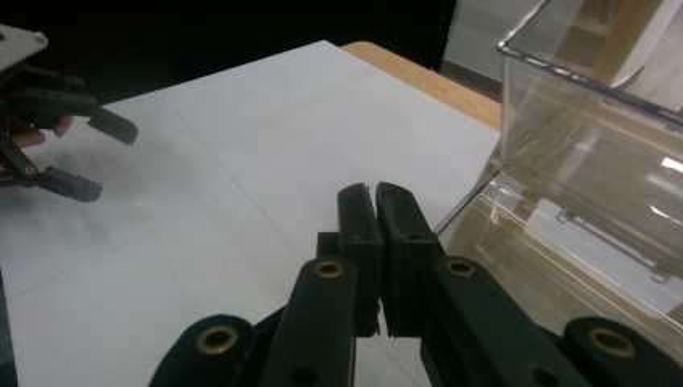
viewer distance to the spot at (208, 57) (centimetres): 89.8
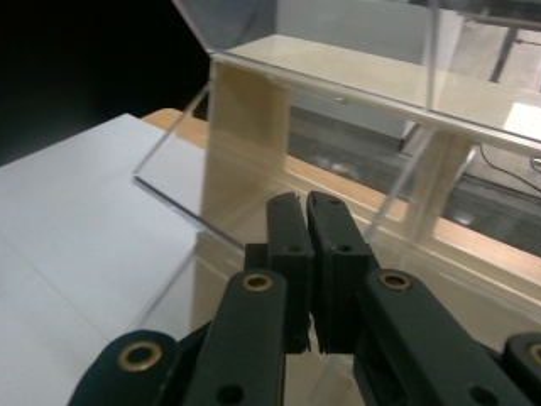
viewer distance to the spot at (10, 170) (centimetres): 54.7
